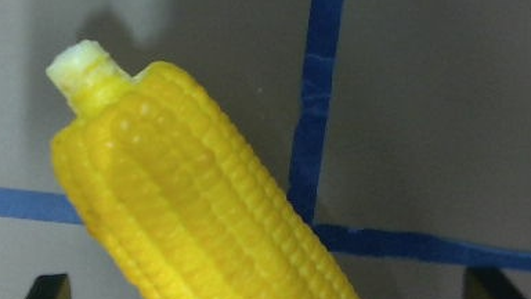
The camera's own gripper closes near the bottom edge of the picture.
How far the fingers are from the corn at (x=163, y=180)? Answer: About 4 centimeters from the corn at (x=163, y=180).
